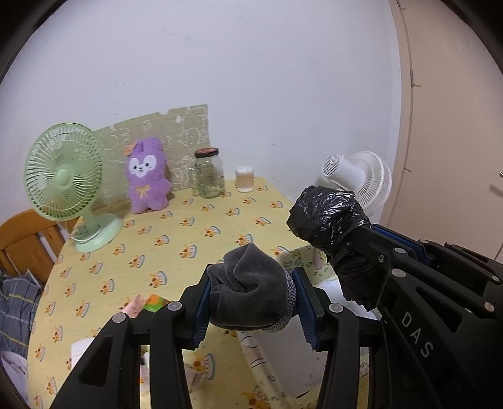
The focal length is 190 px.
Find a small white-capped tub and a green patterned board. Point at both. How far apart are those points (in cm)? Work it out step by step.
Small white-capped tub: pixel (244, 179), depth: about 57.5 cm
Green patterned board: pixel (176, 132), depth: about 53.5 cm
Gap in the image plane: about 26.8 cm
Depth gap = 57.5 - 53.5 = 4.0 cm
Straight-line distance = sqrt(gap in the image plane^2 + depth gap^2) = sqrt(26.8^2 + 4.0^2) = 27.1 cm
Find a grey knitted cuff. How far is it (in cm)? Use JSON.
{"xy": [290, 299], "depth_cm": 8.9}
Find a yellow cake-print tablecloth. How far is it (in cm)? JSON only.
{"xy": [176, 239], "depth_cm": 40.5}
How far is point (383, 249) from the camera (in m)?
0.10
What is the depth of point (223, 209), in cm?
50.7
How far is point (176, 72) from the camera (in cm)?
42.9
